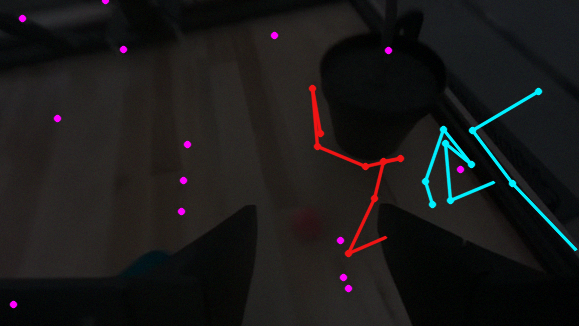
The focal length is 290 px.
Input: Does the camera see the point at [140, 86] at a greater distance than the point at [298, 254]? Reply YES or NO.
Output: YES
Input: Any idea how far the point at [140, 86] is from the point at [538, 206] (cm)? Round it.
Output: 52
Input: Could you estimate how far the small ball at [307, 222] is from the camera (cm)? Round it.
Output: 29
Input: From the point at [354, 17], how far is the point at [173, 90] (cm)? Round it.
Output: 33
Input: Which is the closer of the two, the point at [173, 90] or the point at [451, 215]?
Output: point at [451, 215]
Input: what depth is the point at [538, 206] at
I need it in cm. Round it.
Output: 28
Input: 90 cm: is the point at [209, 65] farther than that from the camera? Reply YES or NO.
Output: NO
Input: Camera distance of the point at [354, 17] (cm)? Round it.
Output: 51
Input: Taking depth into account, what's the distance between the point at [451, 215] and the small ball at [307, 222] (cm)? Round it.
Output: 15
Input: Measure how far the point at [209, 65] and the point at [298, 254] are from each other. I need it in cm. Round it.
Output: 33
